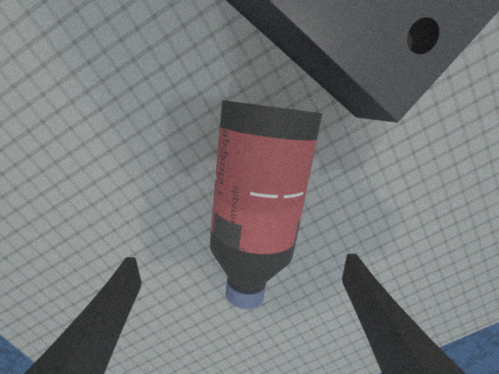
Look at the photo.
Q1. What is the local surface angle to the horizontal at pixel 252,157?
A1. ~20 deg

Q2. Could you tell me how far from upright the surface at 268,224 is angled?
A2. ~82 deg

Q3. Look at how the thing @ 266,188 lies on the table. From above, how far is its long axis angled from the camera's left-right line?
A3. ~83 deg

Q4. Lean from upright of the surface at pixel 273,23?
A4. ~0 deg

